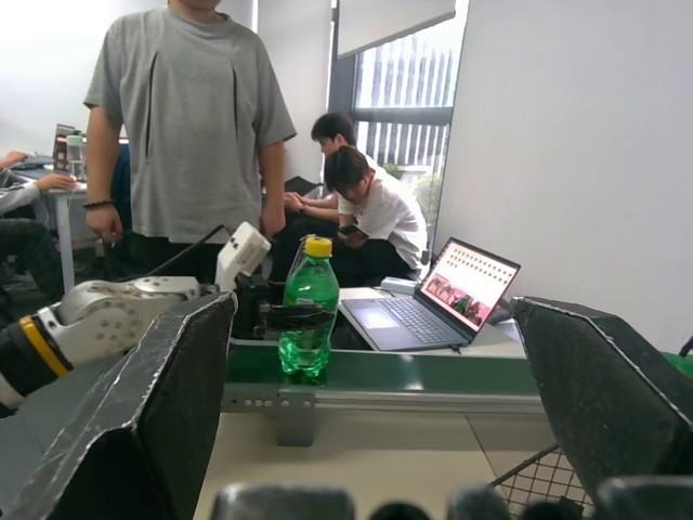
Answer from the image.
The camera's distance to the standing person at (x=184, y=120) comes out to one hundred five centimetres.
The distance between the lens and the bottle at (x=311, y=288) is forty-six centimetres.
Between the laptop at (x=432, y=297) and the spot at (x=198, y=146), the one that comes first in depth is the spot at (x=198, y=146).
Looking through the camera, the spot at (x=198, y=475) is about eight centimetres away.
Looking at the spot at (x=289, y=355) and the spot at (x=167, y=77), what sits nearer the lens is the spot at (x=289, y=355).
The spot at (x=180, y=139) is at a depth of one hundred six centimetres.
